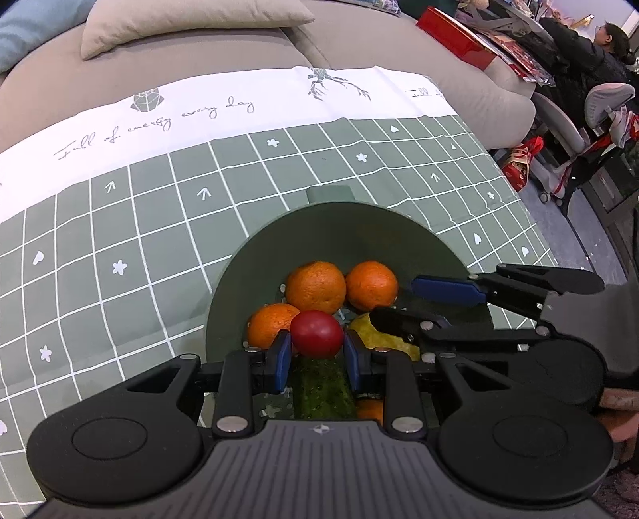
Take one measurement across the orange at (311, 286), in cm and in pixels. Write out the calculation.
Actual size ≈ 4.6 cm
Edges: (285, 283), (346, 290)
Size in pixels = √((346 - 285)² + (290 - 283)²) = 61 px
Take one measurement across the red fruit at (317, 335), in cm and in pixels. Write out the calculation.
Actual size ≈ 2.5 cm
Edges: (317, 310), (317, 358)
Size in pixels = 358 - 310 = 48 px
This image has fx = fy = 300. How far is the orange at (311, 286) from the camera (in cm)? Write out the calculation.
Distance from the camera = focal length × actual size / size in pixels = 300 × 4.6 / 61 = 22.6 cm
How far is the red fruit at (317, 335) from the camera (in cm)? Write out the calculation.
Distance from the camera = focal length × actual size / size in pixels = 300 × 2.5 / 48 = 15.6 cm
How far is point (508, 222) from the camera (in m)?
0.380
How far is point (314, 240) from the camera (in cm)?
21.3
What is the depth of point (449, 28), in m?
0.643
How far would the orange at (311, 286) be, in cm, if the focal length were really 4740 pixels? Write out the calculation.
Distance from the camera = focal length × actual size / size in pixels = 4740 × 4.6 / 61 = 357.4 cm
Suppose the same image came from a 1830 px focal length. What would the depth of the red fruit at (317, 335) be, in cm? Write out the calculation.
Distance from the camera = focal length × actual size / size in pixels = 1830 × 2.5 / 48 = 95.3 cm
